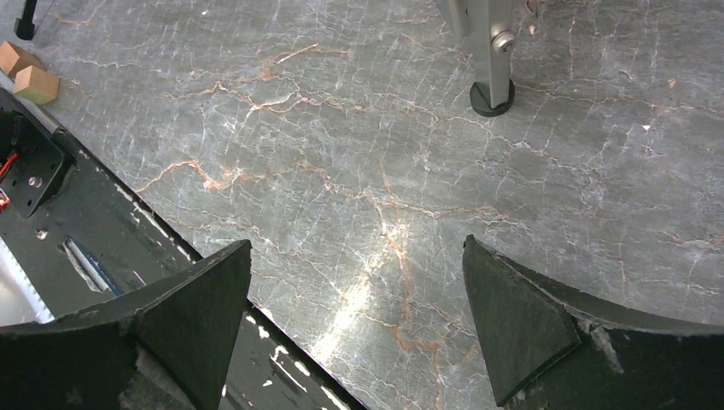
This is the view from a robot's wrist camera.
Prompt: What is the distance that the fingertips are from the orange block at pixel x=36, y=83? (in cm)
Response: Roughly 41.3 cm.

